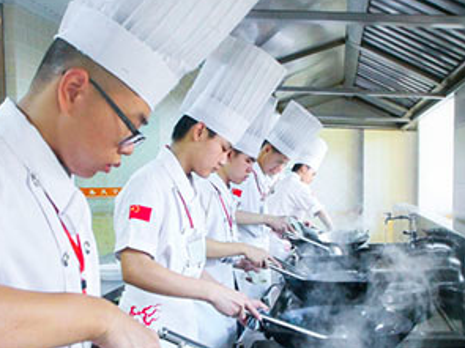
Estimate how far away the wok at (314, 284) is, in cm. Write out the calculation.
Opposite edges: (274, 271), (367, 277)
Real size: about 34.8 cm
Size in pixels = sqrt((367 - 274)^2 + (277 - 271)^2) = 93 px
Focal length: about 570 px
Depth = focal length * real size / size in pixels = 570 * 34.8 / 93 = 213.3 cm
